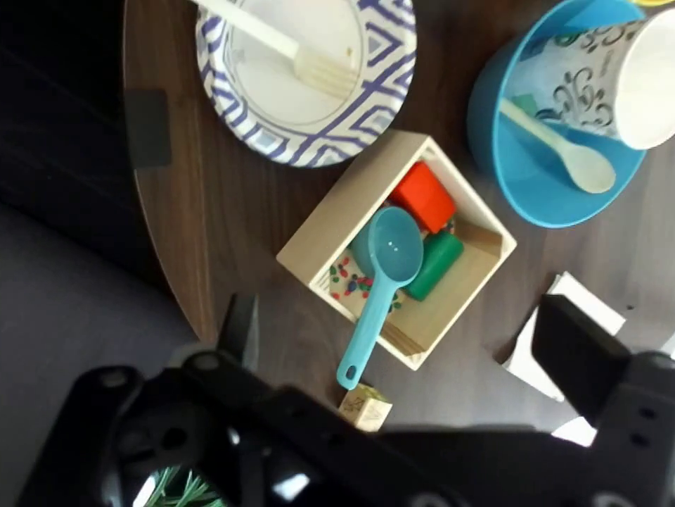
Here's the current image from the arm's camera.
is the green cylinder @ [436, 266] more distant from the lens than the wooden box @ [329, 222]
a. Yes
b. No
a. Yes

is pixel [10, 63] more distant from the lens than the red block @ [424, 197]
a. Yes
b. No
a. Yes

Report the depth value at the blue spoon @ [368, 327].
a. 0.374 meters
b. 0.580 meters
a. 0.374 meters

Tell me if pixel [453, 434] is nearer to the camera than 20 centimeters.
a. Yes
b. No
a. Yes

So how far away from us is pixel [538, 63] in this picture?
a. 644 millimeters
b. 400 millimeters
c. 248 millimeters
b. 400 millimeters

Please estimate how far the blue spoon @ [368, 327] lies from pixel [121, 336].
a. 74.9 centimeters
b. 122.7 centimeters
a. 74.9 centimeters

